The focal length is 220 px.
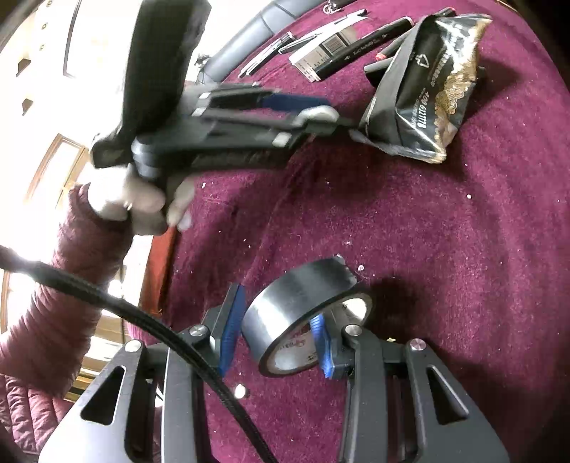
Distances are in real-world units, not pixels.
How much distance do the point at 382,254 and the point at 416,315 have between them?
36mm

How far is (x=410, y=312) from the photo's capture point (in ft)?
0.26

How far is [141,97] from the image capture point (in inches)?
3.19

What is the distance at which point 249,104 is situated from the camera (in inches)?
6.34

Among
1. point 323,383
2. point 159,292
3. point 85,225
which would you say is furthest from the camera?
point 159,292

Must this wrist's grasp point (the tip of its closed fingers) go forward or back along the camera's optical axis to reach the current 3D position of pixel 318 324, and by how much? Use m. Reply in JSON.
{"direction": "back", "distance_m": 0.041}

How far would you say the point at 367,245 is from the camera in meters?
0.11

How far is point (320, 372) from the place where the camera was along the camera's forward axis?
0.329 feet

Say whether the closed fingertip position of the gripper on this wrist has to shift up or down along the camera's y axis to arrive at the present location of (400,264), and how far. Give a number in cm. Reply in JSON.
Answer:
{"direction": "up", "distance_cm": 2.2}

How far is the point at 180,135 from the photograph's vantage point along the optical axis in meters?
0.10

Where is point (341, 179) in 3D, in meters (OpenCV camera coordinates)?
(0.044, -0.036, 0.138)

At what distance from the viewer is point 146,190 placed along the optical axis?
5.15 inches

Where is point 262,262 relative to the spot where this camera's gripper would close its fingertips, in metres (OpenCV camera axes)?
(-0.010, -0.015, 0.038)

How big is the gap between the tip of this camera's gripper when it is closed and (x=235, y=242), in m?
0.09

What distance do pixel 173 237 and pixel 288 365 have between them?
31.8 cm

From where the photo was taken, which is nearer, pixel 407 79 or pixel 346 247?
pixel 407 79

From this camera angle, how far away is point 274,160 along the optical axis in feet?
0.35

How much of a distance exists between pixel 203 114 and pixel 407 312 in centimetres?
15.3

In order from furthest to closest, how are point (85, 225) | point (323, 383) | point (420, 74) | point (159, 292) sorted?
point (159, 292) > point (85, 225) > point (323, 383) > point (420, 74)

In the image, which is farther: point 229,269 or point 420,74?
point 229,269

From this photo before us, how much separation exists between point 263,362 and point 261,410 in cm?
7.8

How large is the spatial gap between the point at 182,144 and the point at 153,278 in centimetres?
27.7

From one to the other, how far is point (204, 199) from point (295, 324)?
276 mm

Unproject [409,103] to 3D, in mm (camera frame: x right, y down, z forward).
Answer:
(65, -63, 77)

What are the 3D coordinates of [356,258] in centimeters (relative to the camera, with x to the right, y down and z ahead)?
(4.4, 1.3, 11.2)

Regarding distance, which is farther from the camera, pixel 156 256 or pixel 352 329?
pixel 156 256

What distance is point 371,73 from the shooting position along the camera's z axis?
0.419 ft
